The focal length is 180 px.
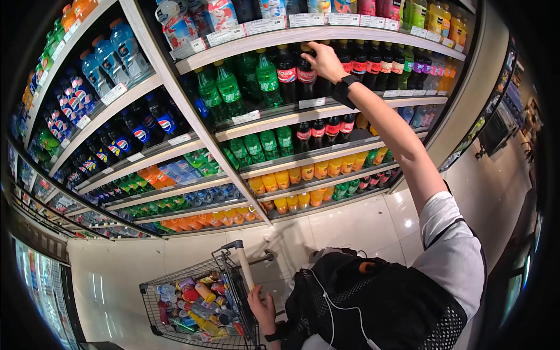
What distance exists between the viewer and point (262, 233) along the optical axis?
4.875 ft

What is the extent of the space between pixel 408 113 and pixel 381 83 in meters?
0.321

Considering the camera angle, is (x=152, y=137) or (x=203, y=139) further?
(x=152, y=137)

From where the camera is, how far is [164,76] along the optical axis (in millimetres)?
309

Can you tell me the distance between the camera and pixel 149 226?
1309mm

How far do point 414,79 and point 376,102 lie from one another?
500 mm

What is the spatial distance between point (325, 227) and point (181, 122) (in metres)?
1.341

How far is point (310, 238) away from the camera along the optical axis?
139.3cm

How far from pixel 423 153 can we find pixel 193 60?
528mm

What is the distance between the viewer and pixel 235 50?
1.146 ft

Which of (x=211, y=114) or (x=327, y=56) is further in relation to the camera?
(x=211, y=114)

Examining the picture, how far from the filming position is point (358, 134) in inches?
32.82

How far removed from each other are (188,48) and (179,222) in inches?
51.05

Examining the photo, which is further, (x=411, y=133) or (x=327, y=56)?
(x=327, y=56)

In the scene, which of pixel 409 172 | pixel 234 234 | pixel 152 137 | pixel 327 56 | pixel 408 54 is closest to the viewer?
pixel 409 172

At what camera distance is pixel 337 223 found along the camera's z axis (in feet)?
4.769

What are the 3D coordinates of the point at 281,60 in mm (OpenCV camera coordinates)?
(21, -326, 450)

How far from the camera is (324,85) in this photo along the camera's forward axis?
0.541 m

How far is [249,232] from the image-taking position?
1477 mm

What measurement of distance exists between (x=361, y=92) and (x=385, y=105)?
5.8 cm

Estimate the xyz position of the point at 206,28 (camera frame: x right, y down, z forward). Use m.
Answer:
(-0.207, -0.437, 0.385)

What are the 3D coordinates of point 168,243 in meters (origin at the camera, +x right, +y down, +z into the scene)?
(-1.059, 0.720, 1.456)

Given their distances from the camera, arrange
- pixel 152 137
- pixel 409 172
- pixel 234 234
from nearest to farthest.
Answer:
1. pixel 409 172
2. pixel 152 137
3. pixel 234 234
